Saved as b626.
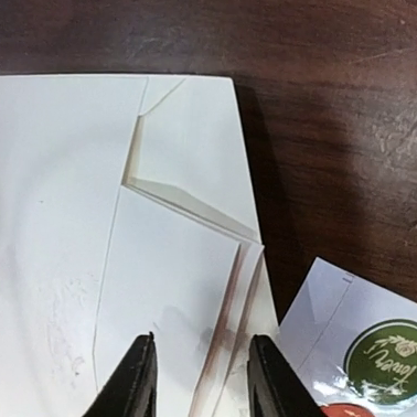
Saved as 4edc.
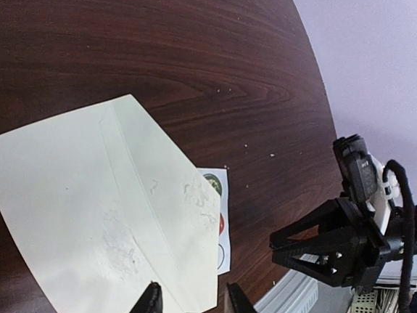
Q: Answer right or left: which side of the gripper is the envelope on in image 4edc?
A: left
